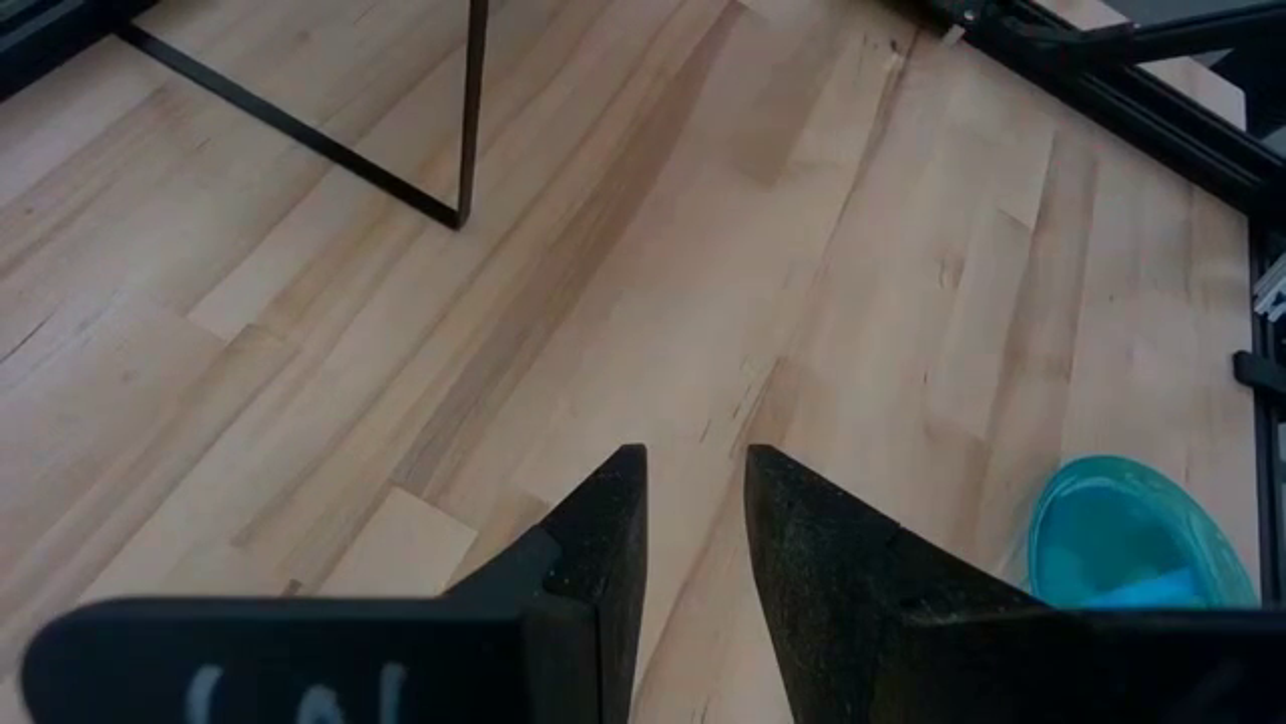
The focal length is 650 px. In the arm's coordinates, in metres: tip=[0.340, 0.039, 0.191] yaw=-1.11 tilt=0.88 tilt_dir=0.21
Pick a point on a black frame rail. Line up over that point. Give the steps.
Black frame rail: at (131, 33)
Spot straight below the gripper: (542, 629)
Gap right in the image ≈ -0.236 m
Gap up in the image ≈ 0.277 m
Image right, in the arm's axes = (cos(yaw), sin(yaw)) = (cos(-1.11), sin(-1.11)) = (0.445, -0.896)
Image up, in the arm's axes = (-sin(yaw), cos(yaw)) = (0.896, 0.445)
Move = gap right × image right + gap up × image up = -0.236 × (0.445, -0.896) + 0.277 × (0.896, 0.445) = (0.143, 0.335) m
Target = tip + move = (0.340, 0.039) + (0.143, 0.335) = (0.483, 0.374) m
Length of the move = √(0.143² + 0.335²) = 0.364 m
Already lined up (within 0.02 m)? 0.364 ≥ 0.02, so no
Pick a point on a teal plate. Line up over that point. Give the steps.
Teal plate: at (1128, 546)
Spot straight below the gripper: (542, 629)
Gap right in the image ≈ 0.342 m
Gap up in the image ≈ 0.055 m
Image right, in the arm's axes = (cos(yaw), sin(yaw)) = (cos(-1.11), sin(-1.11)) = (0.445, -0.896)
Image up, in the arm's axes = (-sin(yaw), cos(yaw)) = (0.896, 0.445)
Move = gap right × image right + gap up × image up = 0.342 × (0.445, -0.896) + 0.055 × (0.896, 0.445) = (0.201, -0.282) m
Target = tip + move = (0.340, 0.039) + (0.201, -0.282) = (0.541, -0.243) m
Length of the move = √(0.201² + (-0.282)²) = 0.346 m
Already lined up (within 0.02 m)? 0.346 ≥ 0.02, so no
